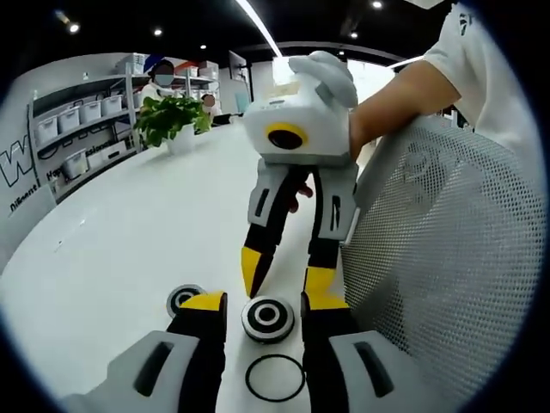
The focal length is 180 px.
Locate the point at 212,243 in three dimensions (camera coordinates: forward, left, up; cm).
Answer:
(22.9, 7.7, -4.5)

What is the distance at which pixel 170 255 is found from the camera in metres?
0.208

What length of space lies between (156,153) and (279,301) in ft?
3.434

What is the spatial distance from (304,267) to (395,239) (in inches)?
4.16

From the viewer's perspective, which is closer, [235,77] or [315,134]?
[315,134]

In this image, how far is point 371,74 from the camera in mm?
3828

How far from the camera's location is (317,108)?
8.8 centimetres

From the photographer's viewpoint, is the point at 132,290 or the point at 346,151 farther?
the point at 132,290

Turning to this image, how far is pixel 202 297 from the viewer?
95mm

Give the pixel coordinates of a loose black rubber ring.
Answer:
(275, 377)

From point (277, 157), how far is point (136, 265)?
0.743 feet

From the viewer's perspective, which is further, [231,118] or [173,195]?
[231,118]

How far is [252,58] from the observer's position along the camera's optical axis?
421.2 cm

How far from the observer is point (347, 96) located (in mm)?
93

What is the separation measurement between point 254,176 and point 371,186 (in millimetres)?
266

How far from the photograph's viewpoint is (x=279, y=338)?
0.118 meters

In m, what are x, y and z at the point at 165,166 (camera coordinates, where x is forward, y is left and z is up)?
(0.582, 0.392, 0.161)

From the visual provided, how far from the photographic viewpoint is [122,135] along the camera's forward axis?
1.896 m
